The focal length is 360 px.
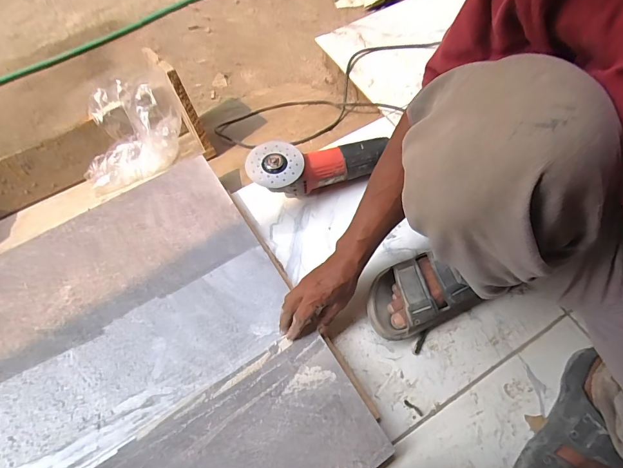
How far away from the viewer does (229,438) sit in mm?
481

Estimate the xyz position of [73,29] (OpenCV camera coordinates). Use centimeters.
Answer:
(-88.1, -75.8, 140.6)

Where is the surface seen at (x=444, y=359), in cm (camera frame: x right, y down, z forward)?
(20.5, 19.2, 53.5)

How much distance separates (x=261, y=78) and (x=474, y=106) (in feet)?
3.694

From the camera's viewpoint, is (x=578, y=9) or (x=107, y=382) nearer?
(x=578, y=9)

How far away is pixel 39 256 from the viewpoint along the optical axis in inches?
25.01

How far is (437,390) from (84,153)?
0.880 m

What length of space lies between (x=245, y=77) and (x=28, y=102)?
670mm

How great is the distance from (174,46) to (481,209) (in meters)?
1.370

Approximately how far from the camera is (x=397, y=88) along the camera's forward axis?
798mm

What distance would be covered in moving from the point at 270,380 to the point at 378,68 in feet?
2.293

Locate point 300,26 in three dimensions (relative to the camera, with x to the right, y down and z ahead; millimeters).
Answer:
(-35, -741, 1302)

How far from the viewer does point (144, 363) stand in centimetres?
54.2

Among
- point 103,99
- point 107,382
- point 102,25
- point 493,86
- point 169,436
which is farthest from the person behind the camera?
point 102,25

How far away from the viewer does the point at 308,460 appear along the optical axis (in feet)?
1.514

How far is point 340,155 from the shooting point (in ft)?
2.132

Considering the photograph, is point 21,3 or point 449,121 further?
point 21,3

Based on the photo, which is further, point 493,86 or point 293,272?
point 293,272

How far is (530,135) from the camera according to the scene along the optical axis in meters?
0.182

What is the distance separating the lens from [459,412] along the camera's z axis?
0.504 m

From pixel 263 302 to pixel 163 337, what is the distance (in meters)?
0.156

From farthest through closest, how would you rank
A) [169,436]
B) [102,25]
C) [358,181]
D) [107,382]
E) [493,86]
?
[102,25] → [358,181] → [107,382] → [169,436] → [493,86]

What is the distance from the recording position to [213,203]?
654 millimetres
